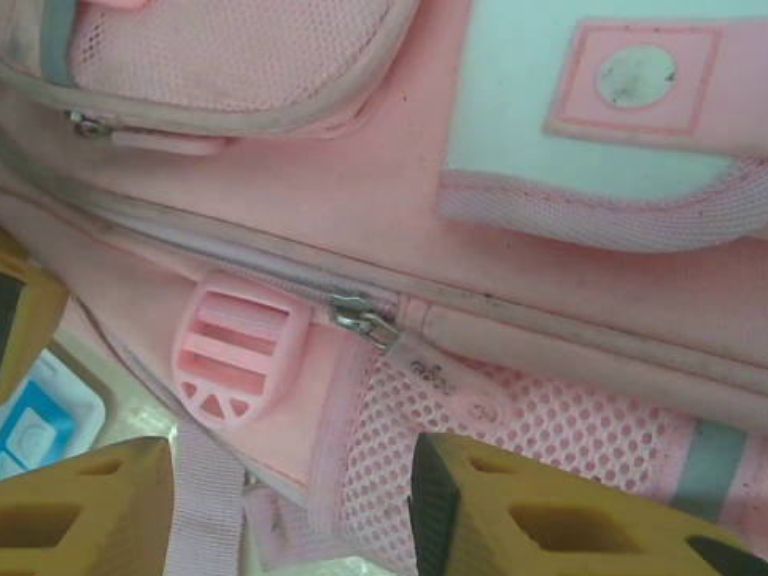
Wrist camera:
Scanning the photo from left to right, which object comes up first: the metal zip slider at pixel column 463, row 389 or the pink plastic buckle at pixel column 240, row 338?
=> the pink plastic buckle
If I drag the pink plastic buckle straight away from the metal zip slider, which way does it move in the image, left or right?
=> left
